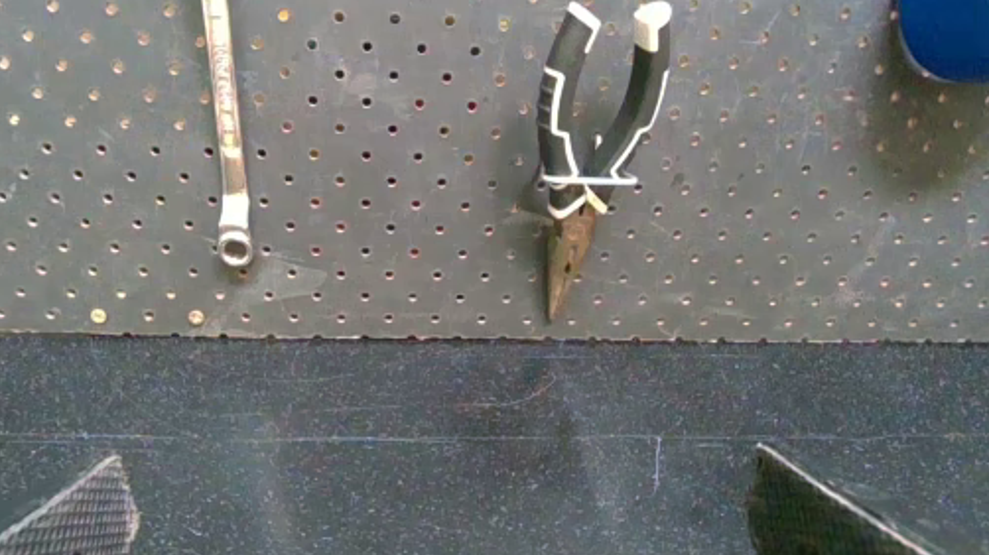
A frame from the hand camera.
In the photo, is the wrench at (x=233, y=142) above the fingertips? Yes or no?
Yes.
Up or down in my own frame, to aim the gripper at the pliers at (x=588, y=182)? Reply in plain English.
For pointing at the pliers at (x=588, y=182), the required vertical shift in the tool frame is down.
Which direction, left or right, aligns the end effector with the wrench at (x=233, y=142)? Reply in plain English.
The wrench at (x=233, y=142) lies to the gripper's left.
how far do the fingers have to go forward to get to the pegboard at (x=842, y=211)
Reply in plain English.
Along the tool axis, the pegboard at (x=842, y=211) sits beyond the tool tip by 0.264 meters.
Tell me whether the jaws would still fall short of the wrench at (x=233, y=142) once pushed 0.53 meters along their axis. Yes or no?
no
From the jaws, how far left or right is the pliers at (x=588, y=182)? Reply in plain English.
In the left-right direction, the pliers at (x=588, y=182) are displaced from the claw by 0.061 meters to the right.
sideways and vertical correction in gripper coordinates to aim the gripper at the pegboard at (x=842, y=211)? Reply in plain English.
The sideways and vertical offset from the gripper's axis to the pegboard at (x=842, y=211) is 0.212 meters to the right and 0.060 meters down.
